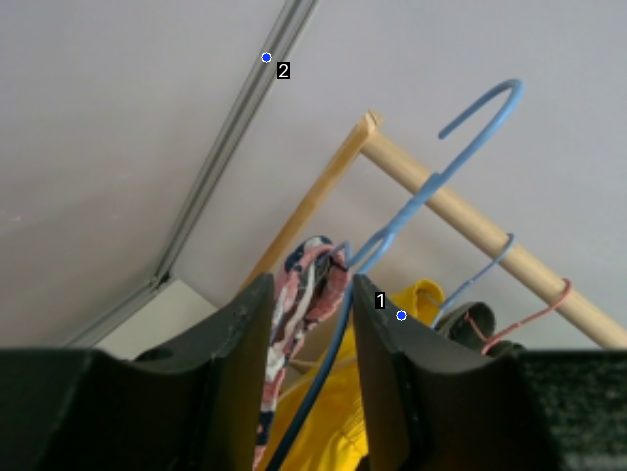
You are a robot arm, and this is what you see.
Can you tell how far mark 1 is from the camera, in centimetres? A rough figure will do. 10 cm
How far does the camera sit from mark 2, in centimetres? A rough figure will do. 61 cm
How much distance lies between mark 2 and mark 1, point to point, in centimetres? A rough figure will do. 61 cm
